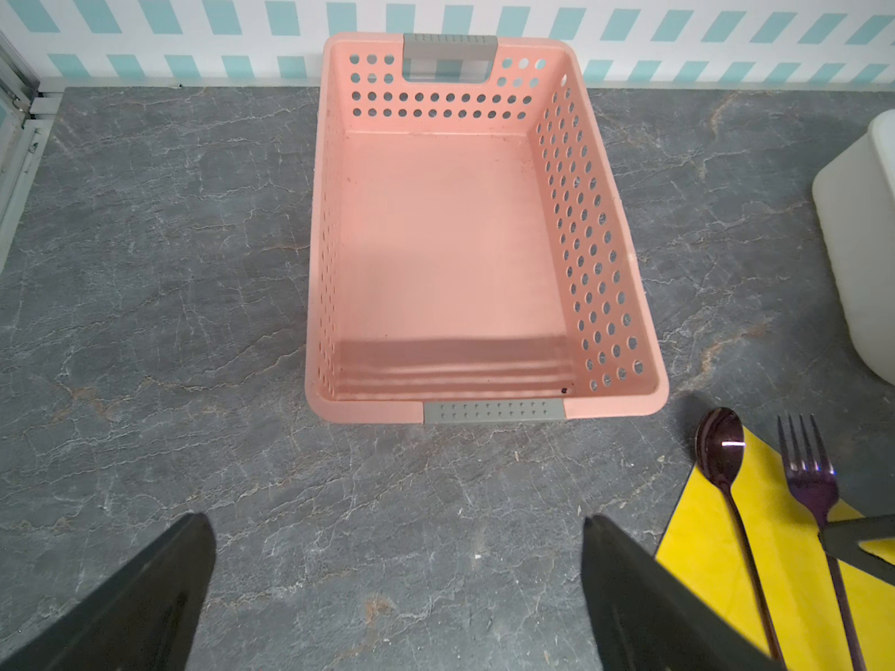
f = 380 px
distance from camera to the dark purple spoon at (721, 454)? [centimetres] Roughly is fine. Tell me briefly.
The dark purple spoon at (721, 454) appears at a camera distance of 27cm.
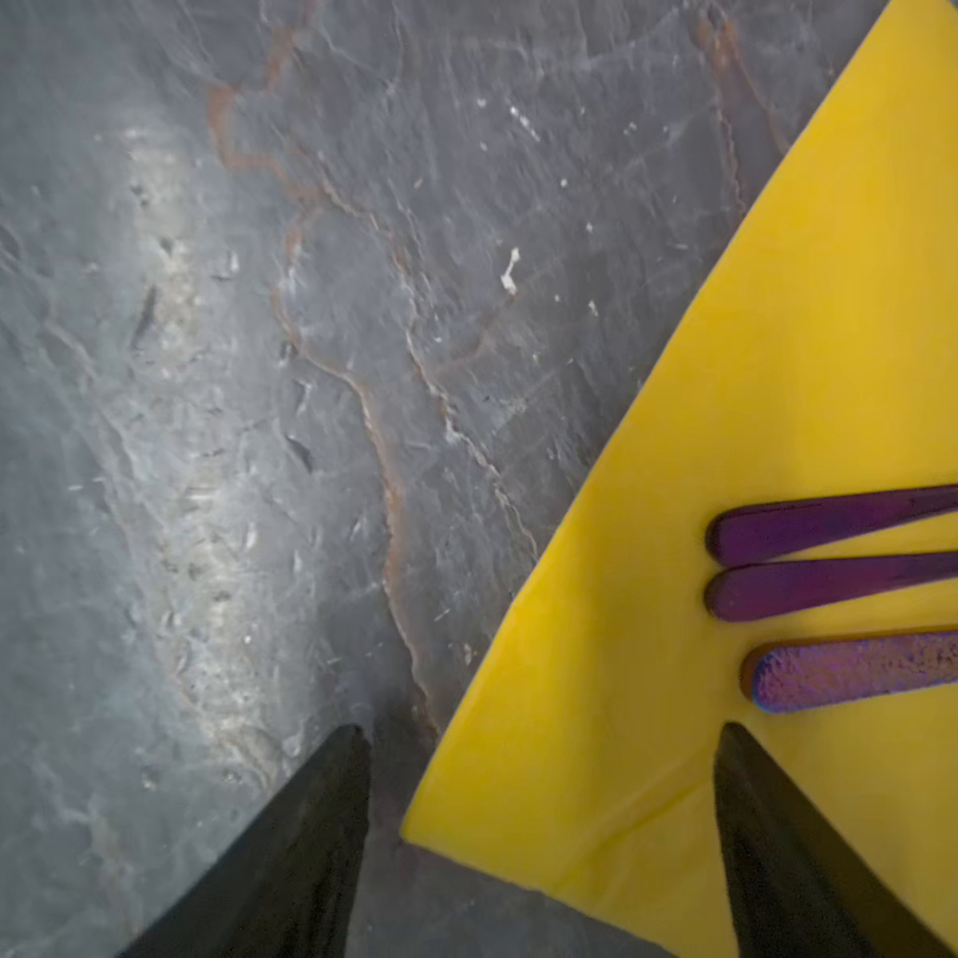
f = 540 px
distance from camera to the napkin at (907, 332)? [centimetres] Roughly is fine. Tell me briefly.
The napkin at (907, 332) appears at a camera distance of 13cm.
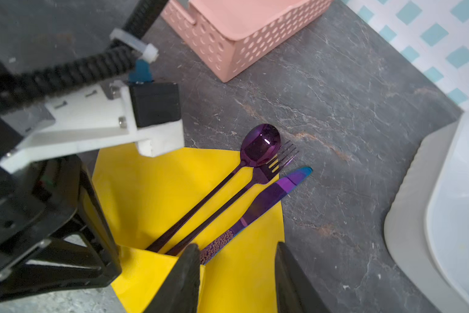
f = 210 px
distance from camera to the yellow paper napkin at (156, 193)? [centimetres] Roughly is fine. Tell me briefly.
The yellow paper napkin at (156, 193) appears at a camera distance of 21cm.
